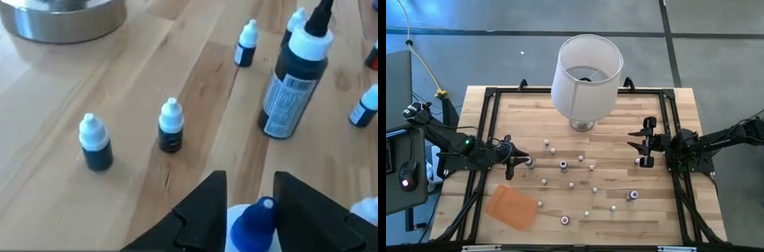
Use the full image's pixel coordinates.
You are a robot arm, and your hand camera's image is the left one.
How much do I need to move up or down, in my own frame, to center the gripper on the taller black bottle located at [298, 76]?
1.5 cm up
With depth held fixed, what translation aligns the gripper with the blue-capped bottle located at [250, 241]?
0.2 cm left, then 1.3 cm down
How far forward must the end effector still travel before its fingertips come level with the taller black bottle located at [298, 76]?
about 13.2 cm
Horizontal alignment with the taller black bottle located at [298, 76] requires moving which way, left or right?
right
